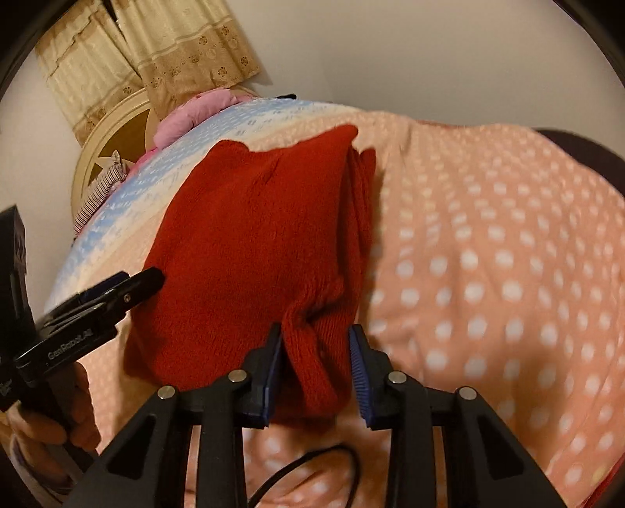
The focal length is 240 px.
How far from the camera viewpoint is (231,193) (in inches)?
6.64

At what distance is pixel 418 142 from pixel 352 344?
271mm

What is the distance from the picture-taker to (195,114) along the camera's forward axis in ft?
3.31

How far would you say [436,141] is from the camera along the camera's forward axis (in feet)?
0.79

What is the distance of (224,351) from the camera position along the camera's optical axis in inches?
4.53

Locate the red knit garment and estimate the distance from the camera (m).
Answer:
(250, 250), 0.128 m

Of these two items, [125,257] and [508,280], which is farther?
[125,257]

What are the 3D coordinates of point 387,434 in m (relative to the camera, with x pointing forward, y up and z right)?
(0.098, -0.084, 0.038)

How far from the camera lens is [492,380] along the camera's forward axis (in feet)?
0.25

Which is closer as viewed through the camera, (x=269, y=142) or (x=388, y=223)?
(x=388, y=223)

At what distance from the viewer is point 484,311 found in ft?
0.29

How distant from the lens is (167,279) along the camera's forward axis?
0.494 feet

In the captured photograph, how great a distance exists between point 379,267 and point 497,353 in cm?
8.7

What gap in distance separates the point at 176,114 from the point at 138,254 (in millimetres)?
1299

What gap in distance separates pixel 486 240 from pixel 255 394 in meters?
0.13

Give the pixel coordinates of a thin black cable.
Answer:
(306, 455)

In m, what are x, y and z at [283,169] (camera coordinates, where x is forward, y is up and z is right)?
(0.157, 0.070, -0.021)

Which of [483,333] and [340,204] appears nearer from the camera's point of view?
[483,333]

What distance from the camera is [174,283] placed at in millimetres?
145
